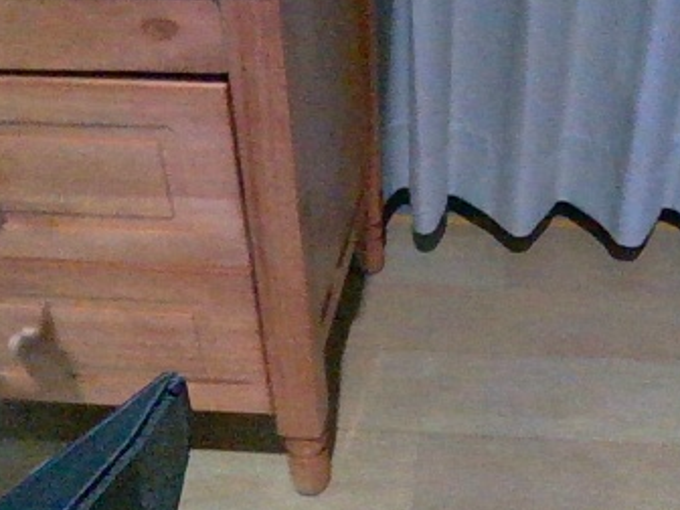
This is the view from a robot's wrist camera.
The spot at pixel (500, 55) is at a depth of 37 inches.
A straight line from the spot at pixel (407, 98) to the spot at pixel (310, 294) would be 18 inches long.
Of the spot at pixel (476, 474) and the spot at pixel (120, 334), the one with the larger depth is the spot at pixel (476, 474).
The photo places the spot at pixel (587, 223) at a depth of 44 inches.
